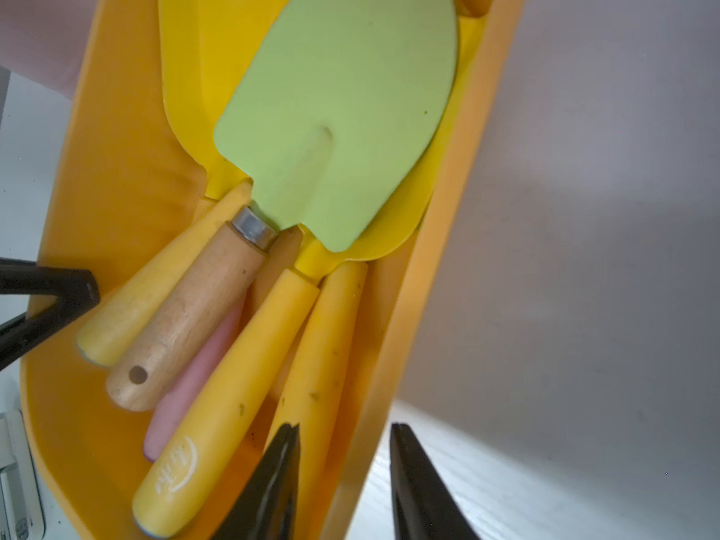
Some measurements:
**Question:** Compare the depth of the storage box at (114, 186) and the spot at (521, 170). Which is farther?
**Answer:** The storage box at (114, 186).

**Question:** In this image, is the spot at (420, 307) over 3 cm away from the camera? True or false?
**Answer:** True.

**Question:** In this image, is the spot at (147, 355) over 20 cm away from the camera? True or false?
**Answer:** False.

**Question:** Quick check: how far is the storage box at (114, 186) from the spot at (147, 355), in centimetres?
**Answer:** 8.2 cm.

